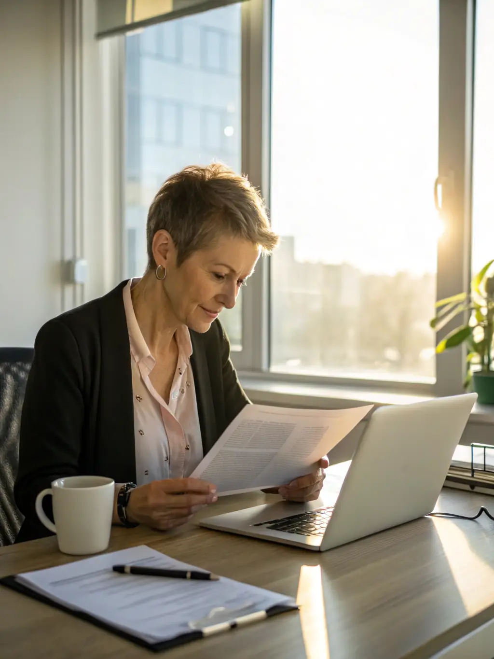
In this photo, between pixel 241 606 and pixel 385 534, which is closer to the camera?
pixel 241 606

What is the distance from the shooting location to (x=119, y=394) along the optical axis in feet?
4.75

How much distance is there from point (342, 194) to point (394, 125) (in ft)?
0.98

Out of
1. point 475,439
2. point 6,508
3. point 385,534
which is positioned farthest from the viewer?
point 475,439

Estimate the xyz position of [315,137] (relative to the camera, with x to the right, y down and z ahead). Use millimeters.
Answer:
(251, -698, 2783)

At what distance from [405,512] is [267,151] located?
6.49ft

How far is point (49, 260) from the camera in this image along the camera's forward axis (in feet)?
10.1

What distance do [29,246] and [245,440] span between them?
6.78ft

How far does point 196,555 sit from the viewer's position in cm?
103

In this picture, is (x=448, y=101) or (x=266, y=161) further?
(x=266, y=161)

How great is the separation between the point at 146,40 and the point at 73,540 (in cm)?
268

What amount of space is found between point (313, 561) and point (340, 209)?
73.7 inches

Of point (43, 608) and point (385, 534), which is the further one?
point (385, 534)

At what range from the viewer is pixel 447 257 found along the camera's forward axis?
2426 mm

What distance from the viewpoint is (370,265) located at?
264 cm

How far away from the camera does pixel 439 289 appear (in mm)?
2445

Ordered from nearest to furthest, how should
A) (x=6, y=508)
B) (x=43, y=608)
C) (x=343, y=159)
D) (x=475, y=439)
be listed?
(x=43, y=608), (x=6, y=508), (x=475, y=439), (x=343, y=159)

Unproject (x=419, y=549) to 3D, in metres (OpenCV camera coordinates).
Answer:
(0.24, 0.31, 1.08)

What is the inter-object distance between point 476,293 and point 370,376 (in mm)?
501

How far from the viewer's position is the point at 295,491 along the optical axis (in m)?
1.33

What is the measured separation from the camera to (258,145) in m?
2.91

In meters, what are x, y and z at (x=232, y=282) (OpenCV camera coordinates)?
(-0.03, -0.09, 1.54)

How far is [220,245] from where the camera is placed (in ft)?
4.87
